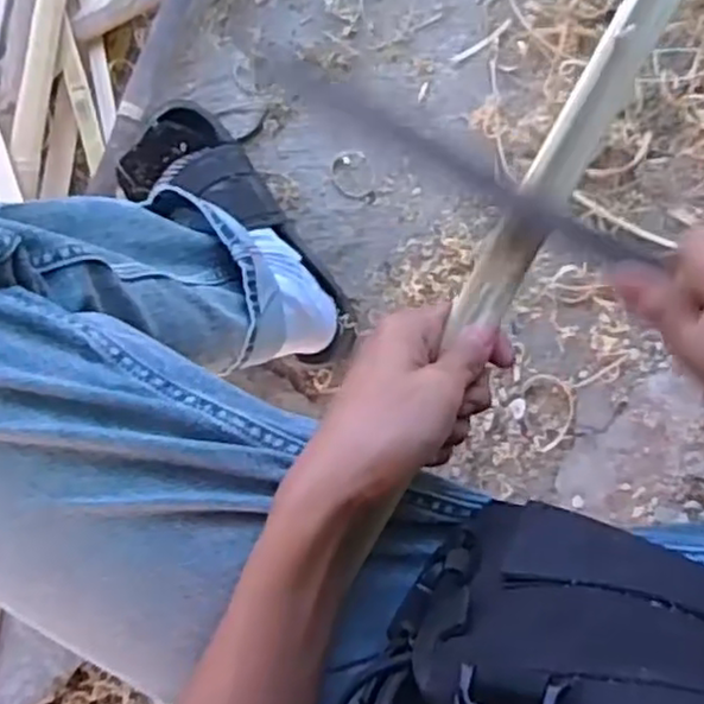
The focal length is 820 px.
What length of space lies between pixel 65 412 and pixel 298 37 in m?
0.58

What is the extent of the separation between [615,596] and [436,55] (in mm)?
624

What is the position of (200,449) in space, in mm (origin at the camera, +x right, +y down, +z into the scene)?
(-73, 47, 392)

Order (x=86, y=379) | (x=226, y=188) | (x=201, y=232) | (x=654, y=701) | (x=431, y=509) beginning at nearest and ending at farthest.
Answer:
(x=654, y=701)
(x=86, y=379)
(x=431, y=509)
(x=201, y=232)
(x=226, y=188)

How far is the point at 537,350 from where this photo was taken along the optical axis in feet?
2.60

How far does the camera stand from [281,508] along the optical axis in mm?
375

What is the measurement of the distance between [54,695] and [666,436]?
0.62 metres

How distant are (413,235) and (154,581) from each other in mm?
497

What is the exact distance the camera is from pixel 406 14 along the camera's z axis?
0.82 metres

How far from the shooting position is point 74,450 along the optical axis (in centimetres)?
36.8

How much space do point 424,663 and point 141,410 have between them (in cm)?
16.9

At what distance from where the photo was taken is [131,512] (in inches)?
14.97

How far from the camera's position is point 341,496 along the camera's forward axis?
36.8cm

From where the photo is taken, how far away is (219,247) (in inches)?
25.22

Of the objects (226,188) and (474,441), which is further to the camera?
(474,441)

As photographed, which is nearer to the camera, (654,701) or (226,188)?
(654,701)

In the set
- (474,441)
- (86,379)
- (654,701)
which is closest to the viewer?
(654,701)

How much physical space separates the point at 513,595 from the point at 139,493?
0.17 meters

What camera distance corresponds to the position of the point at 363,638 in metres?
0.43

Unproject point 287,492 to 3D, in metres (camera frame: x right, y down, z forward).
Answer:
(-0.030, 0.064, 0.377)

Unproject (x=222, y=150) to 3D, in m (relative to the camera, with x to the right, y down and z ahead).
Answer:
(-0.120, -0.186, 0.750)

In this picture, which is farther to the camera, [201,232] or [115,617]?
[201,232]

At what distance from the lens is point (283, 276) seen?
682mm
